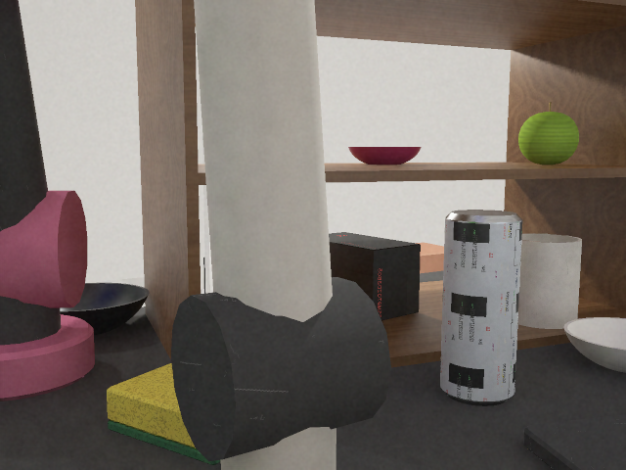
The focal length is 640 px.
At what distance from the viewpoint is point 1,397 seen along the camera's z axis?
45.1cm

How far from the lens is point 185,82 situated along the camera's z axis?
0.437 meters

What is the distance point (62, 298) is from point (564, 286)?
0.445m

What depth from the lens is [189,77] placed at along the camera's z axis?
0.438 m

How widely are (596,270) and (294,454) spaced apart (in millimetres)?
590

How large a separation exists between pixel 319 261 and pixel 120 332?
1.482ft

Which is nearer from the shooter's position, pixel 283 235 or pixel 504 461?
pixel 283 235

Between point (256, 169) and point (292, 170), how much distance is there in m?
0.012

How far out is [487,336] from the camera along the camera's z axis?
439mm

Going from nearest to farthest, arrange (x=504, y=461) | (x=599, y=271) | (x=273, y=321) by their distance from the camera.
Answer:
1. (x=273, y=321)
2. (x=504, y=461)
3. (x=599, y=271)

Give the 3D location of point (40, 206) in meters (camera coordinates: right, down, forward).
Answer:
(-0.198, -0.021, 0.467)

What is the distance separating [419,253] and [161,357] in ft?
0.911

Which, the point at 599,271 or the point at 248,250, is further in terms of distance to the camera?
the point at 599,271

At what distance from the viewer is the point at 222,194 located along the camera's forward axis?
223 mm

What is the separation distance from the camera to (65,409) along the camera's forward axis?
441 mm

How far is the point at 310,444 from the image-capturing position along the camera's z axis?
226mm

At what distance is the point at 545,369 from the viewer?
1.721ft

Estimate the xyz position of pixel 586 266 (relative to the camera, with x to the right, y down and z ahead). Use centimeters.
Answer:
(31.2, 3.6, 73.0)

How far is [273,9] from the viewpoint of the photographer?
0.217 m

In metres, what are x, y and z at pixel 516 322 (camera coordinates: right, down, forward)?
(0.143, 0.062, 0.451)

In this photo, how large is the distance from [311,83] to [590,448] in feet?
0.882

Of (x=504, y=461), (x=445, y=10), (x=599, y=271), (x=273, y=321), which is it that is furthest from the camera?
(x=599, y=271)
